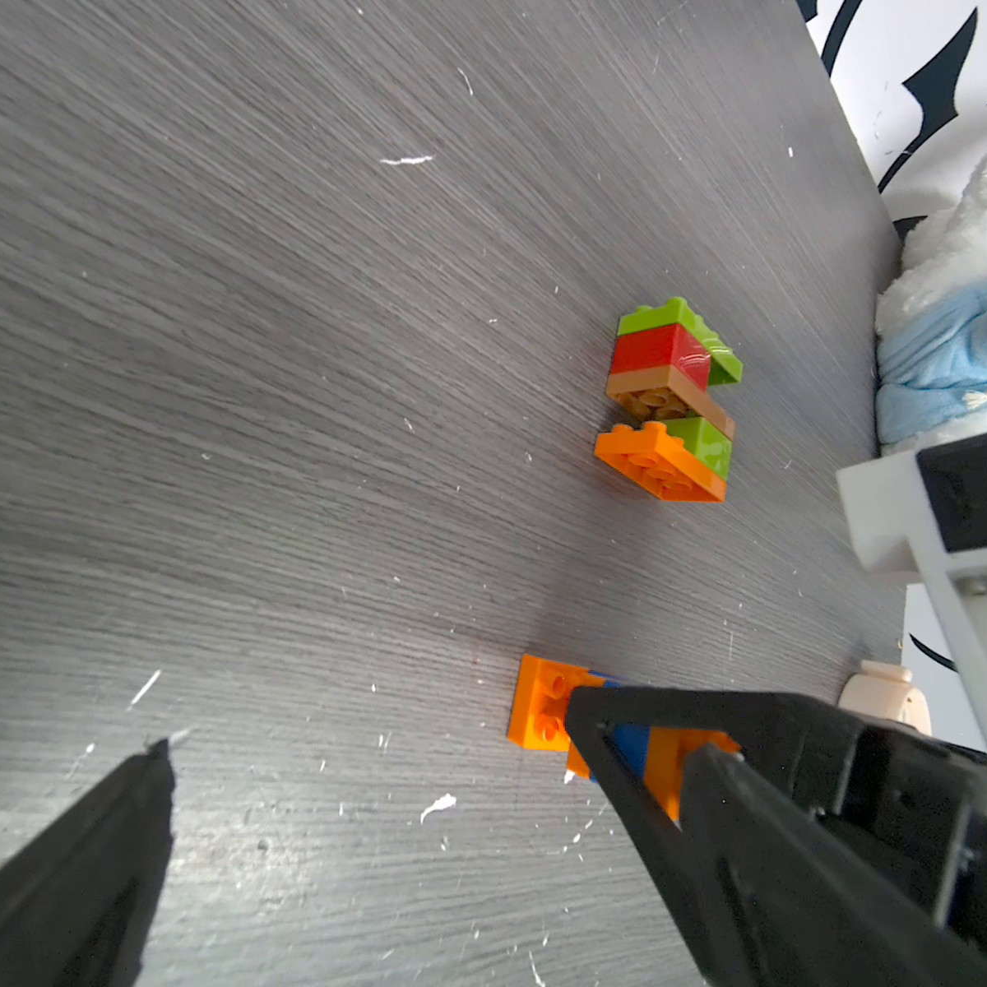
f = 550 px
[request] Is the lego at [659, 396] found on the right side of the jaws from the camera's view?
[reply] yep
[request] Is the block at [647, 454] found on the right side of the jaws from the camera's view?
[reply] yep
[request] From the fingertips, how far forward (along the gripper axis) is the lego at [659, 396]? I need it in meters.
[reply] The lego at [659, 396]: 0.178 meters.
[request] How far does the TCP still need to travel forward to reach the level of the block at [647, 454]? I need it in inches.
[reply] Looks like 6.2 inches.
